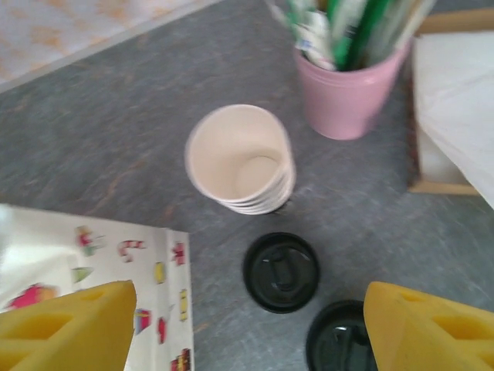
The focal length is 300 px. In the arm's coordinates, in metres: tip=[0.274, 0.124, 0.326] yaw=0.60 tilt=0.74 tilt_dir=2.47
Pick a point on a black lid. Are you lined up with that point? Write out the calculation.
Black lid: at (280, 262)
Spot straight below the gripper: (312, 269)
Error right in the picture ≈ -0.034 m
Error up in the picture ≈ 0.007 m
Picture right, in the arm's axes = (cos(yaw), sin(yaw)) = (cos(0.60), sin(0.60)) = (0.825, 0.565)
Picture up, in the arm's axes = (-sin(yaw), cos(yaw)) = (-0.565, 0.825)
Move = error right × picture right + error up × picture up = -0.034 × (0.825, 0.565) + 0.007 × (-0.565, 0.825) = (-0.032, -0.013) m
Goal = tip + move = (0.274, 0.124) + (-0.032, -0.013) = (0.242, 0.111) m
Length of the move = √((-0.032)² + (-0.013)²) = 0.035 m
Lined up (within 0.02 m)? 0.035 ≥ 0.02, so no
